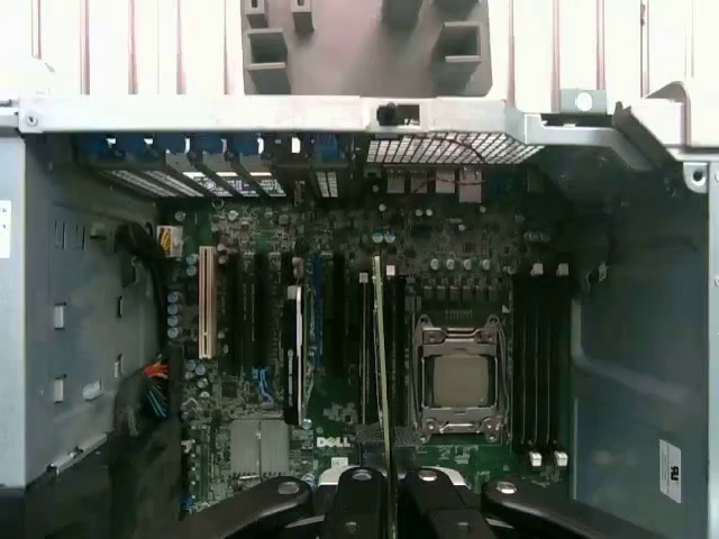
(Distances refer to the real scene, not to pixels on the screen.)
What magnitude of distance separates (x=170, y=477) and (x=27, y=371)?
0.138 metres

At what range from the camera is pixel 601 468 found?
317 mm

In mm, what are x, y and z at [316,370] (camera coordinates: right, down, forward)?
(-33, 75, 354)

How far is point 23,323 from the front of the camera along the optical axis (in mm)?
206

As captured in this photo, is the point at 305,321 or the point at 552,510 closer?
the point at 552,510

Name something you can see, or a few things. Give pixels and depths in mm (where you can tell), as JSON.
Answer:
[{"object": "CPU socket", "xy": [457, 376], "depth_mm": 349}, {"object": "ram", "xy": [381, 359]}]

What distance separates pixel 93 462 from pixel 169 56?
31.3 centimetres

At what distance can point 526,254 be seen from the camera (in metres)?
0.357

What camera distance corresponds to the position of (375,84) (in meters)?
0.369

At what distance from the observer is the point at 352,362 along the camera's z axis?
1.161 feet

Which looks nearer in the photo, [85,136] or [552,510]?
[552,510]

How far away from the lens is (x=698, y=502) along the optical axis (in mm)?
226

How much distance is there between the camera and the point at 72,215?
24.1 cm

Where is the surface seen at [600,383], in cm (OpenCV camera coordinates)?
(17.6, 7.8, 32.0)

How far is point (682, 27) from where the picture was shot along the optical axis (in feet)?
1.254

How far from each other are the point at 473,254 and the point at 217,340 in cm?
21.4

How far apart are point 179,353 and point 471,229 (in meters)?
0.248

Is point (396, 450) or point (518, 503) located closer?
point (518, 503)
